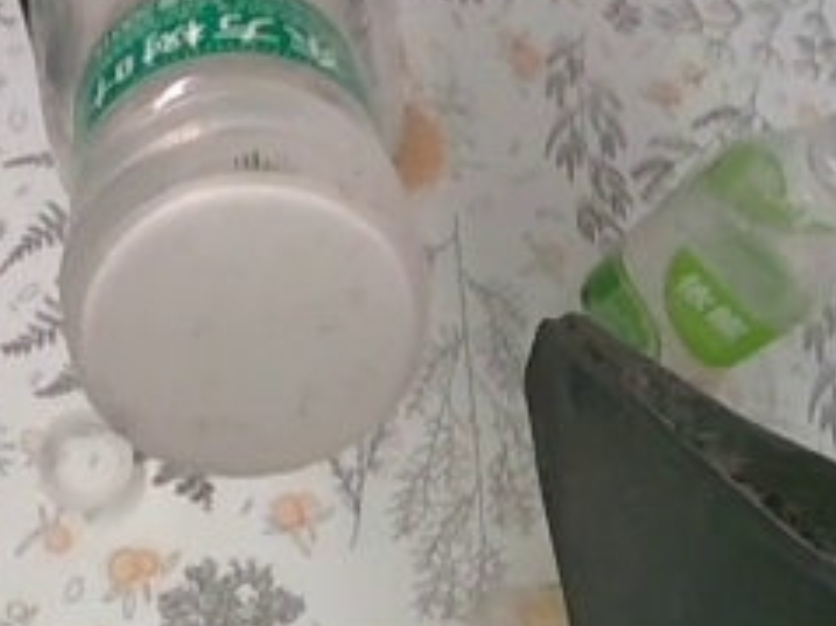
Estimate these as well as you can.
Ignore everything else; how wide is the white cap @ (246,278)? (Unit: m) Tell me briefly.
The real width of the white cap @ (246,278) is roughly 0.039 m.
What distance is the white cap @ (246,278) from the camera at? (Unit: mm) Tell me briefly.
Measured from the camera, the white cap @ (246,278) is 145 mm away.
